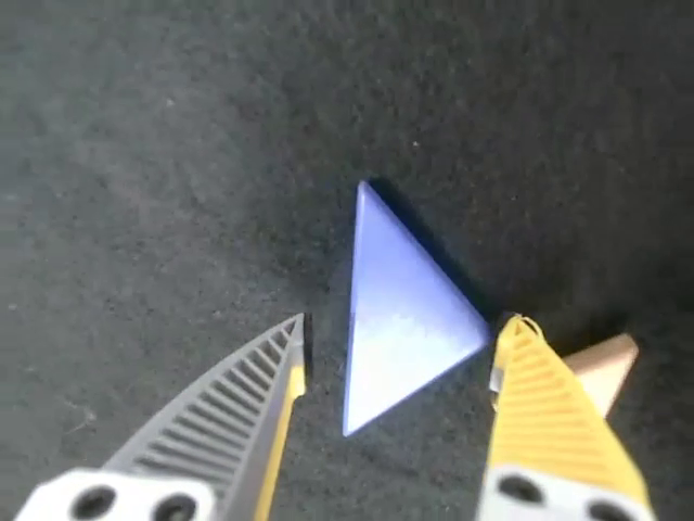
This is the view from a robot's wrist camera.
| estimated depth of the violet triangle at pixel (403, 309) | 4 in |
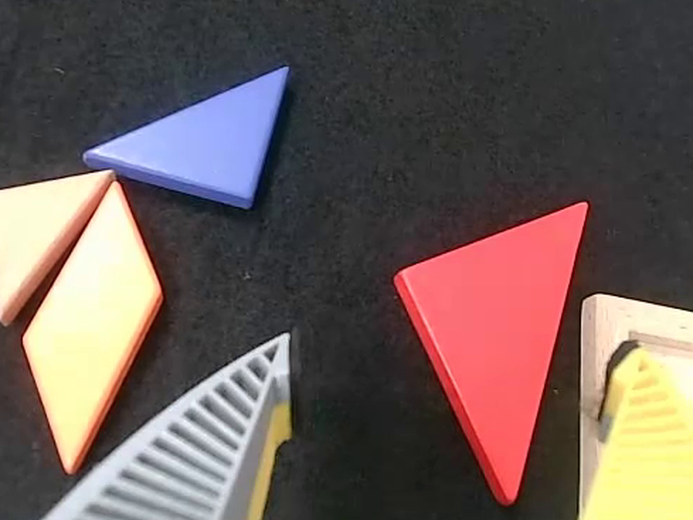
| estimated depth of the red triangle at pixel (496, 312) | 7 in |
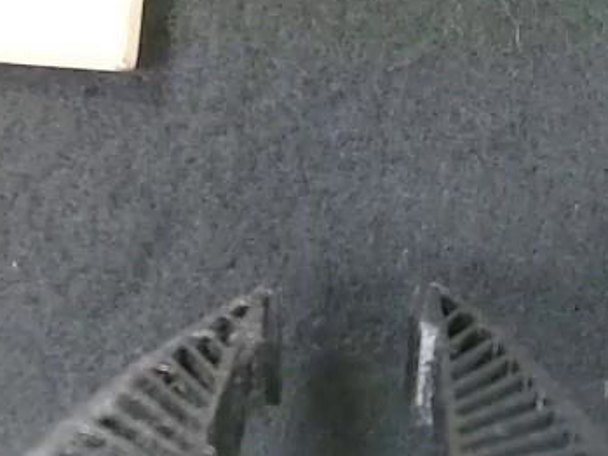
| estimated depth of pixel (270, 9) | 6 in |
